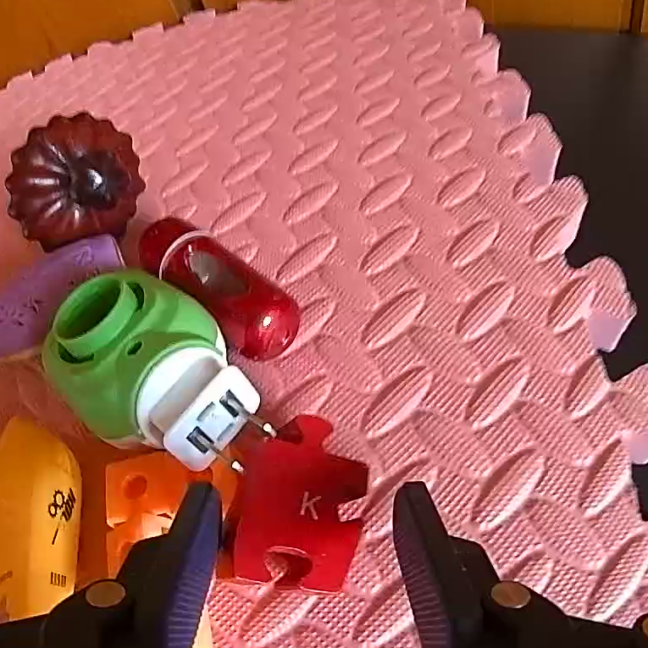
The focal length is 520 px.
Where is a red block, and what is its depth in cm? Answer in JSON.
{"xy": [291, 489], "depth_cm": 12.7}
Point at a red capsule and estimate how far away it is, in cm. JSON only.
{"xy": [258, 317], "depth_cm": 16.0}
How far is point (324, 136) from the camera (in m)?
0.233
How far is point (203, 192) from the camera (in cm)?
22.7
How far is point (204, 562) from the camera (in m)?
0.101
